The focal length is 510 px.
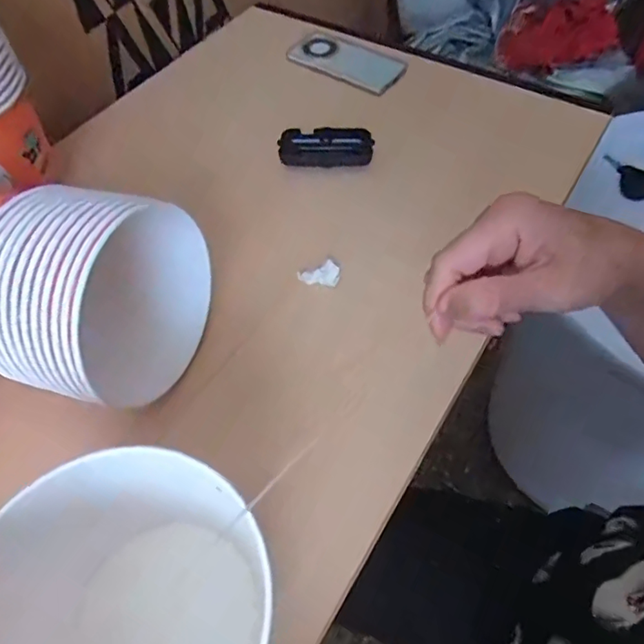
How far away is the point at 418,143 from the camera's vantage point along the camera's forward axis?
721 millimetres

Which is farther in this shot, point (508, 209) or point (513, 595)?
point (513, 595)

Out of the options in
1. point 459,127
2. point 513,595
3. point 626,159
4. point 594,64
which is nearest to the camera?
point 513,595

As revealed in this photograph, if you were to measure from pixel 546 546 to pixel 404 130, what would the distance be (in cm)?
54.0

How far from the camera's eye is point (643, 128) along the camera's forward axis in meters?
0.79

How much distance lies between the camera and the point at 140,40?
2.547 ft

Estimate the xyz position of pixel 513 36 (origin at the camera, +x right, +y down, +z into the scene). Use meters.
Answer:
(0.406, -0.605, 1.087)

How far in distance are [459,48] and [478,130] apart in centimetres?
63.9

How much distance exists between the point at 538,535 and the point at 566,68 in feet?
3.32

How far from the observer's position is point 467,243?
28.4cm

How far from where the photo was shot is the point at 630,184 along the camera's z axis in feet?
2.48

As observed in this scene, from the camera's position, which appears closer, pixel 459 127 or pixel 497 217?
pixel 497 217

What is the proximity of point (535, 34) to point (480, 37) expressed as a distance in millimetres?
130

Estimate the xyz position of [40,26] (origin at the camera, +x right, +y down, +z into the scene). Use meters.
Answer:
(-0.366, -0.383, 0.667)

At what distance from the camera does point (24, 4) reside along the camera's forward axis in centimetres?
64.2

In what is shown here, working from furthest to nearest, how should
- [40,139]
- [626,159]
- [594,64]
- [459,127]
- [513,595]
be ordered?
[594,64], [626,159], [459,127], [40,139], [513,595]

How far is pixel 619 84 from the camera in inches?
43.77

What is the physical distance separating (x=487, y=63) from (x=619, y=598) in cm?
125.0

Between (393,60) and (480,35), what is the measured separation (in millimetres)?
586

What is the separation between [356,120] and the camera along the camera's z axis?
73.8 centimetres

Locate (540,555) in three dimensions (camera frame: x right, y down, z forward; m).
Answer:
(0.204, 0.218, 0.481)

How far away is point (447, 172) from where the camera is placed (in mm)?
739

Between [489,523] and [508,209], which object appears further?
[489,523]
